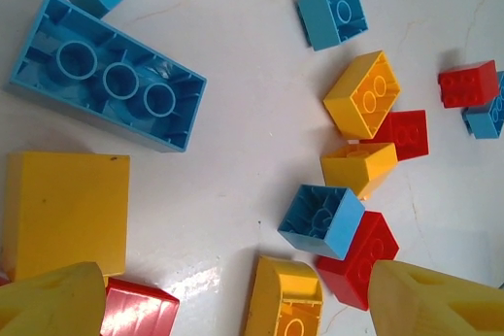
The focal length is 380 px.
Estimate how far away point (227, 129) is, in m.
0.189
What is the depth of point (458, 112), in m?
0.353
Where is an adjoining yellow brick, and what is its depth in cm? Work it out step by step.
Location: (359, 101)
Edges: (340, 129), (388, 63)
Size in the image = sqrt((388 - 340)**2 + (129 - 63)**2) = 82 px
Actual size ~ 5.2 cm
Depth = focal length * actual size / size in the image = 380 * 5.2 / 82 = 24.1 cm
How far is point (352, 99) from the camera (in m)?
0.213
